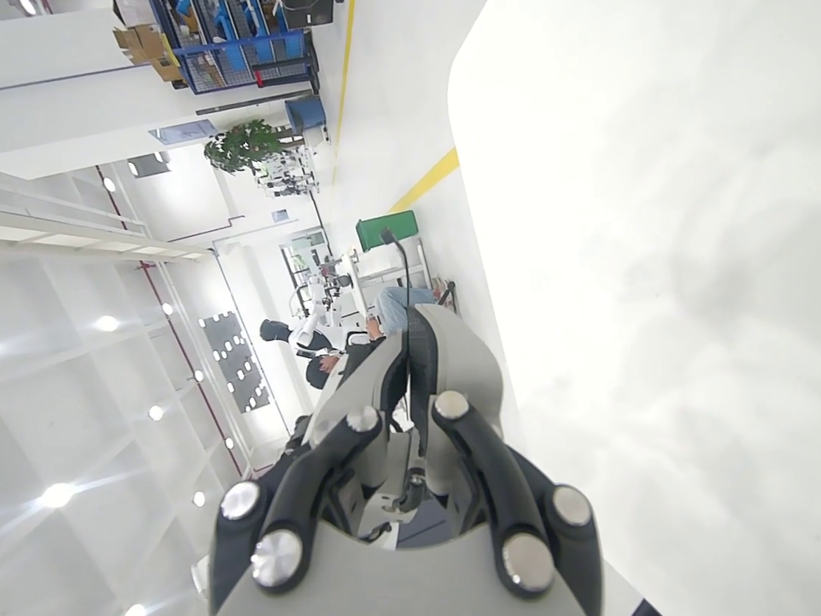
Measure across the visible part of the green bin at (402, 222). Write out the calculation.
Actual size ≈ 47.6 cm
Edge pixels: (358, 237), (415, 221)
Size in the image = √((415 - 358)² + (237 - 221)²) = 59 px
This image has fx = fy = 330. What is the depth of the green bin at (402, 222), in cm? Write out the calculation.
Depth = focal length · actual size / size in the image = 330 · 47.6 / 59 = 266.2 cm
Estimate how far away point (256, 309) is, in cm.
708.4
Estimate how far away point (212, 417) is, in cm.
711.1
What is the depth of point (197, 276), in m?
6.877
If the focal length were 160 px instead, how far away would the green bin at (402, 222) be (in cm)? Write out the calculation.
Depth = focal length · actual size / size in the image = 160 · 47.6 / 59 = 129.1 cm
